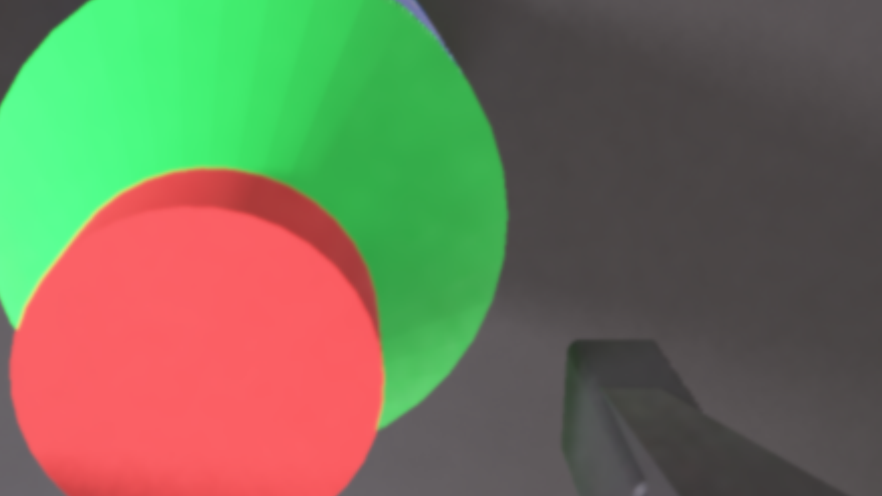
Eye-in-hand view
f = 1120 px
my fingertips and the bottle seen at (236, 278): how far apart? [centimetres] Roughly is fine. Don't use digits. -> Three centimetres.
